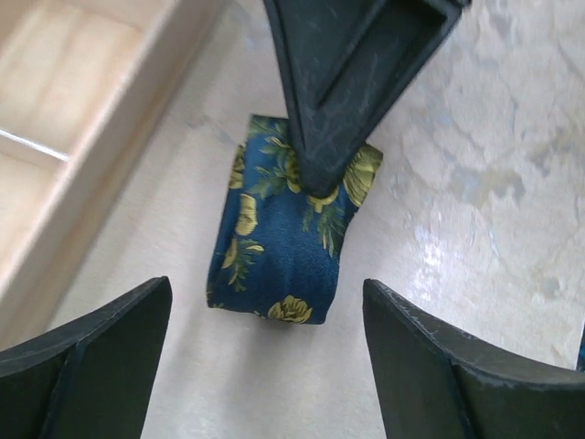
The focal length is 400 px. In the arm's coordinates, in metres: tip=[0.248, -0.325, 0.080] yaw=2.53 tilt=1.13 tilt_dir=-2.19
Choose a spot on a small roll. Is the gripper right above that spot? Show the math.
Small roll: pixel (272, 278)
Spot straight below the gripper: (266, 289)
Offset right in the image: about 0.002 m
Offset up in the image: about 0.004 m
Image right, in the arm's axes = (cos(yaw), sin(yaw)) = (cos(2.53), sin(2.53)) = (-0.819, 0.574)
Image up, in the arm's axes = (-sin(yaw), cos(yaw)) = (-0.574, -0.819)
Move = offset right * image right + offset up * image up = 0.002 * (-0.819, 0.574) + 0.004 * (-0.574, -0.819) = (-0.004, -0.002) m
Target = tip + move = (0.248, -0.325) + (-0.004, -0.002) = (0.244, -0.327) m
Distance to move = sqrt((-0.004)^2 + (-0.002)^2) = 0.004 m
Lined up (within 0.02 m)? 0.004 < 0.02, so yes
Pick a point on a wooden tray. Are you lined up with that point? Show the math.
Wooden tray: pixel (36, 80)
Spot straight below the gripper: (266, 289)
Offset right in the image: about -0.147 m
Offset up in the image: about 0.135 m
Image right, in the arm's axes = (cos(yaw), sin(yaw)) = (cos(2.53), sin(2.53)) = (-0.819, 0.574)
Image up, in the arm's axes = (-sin(yaw), cos(yaw)) = (-0.574, -0.819)
Move = offset right * image right + offset up * image up = -0.147 * (-0.819, 0.574) + 0.135 * (-0.574, -0.819) = (0.043, -0.195) m
Target = tip + move = (0.248, -0.325) + (0.043, -0.195) = (0.291, -0.520) m
Distance to move = sqrt(0.043^2 + (-0.195)^2) = 0.200 m
Lined up (within 0.02 m)? 0.200 >= 0.02, so no
